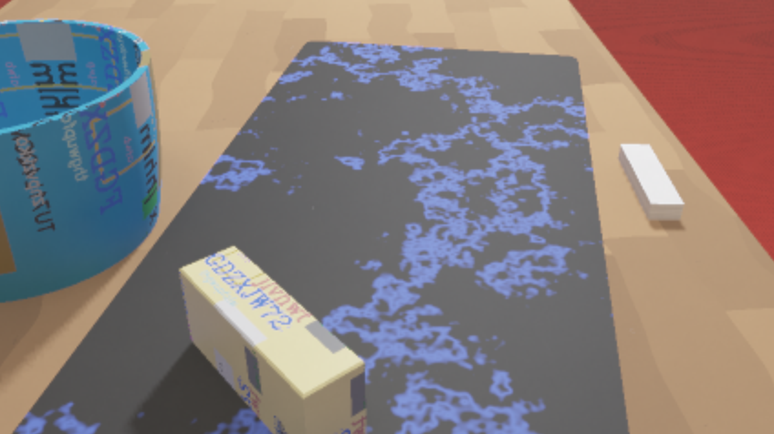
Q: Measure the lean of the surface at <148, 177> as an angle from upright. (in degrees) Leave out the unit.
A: 8
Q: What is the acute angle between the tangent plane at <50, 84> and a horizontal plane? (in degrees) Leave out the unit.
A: 85
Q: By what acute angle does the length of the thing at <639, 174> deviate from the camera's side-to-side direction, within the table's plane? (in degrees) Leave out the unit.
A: 88
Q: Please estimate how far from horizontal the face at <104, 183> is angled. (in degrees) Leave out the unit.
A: 85
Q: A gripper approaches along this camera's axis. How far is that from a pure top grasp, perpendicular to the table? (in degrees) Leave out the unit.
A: 57
